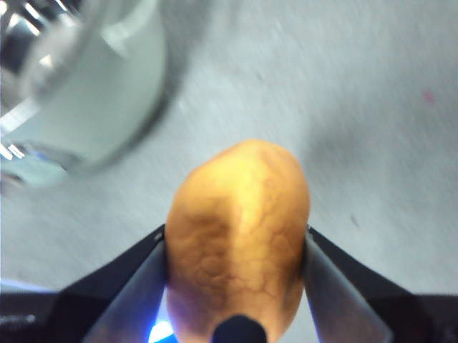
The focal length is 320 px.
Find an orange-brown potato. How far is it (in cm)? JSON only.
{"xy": [237, 218], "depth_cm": 9.8}
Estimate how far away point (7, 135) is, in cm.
22.6
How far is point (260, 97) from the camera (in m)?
0.332
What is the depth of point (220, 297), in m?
0.096
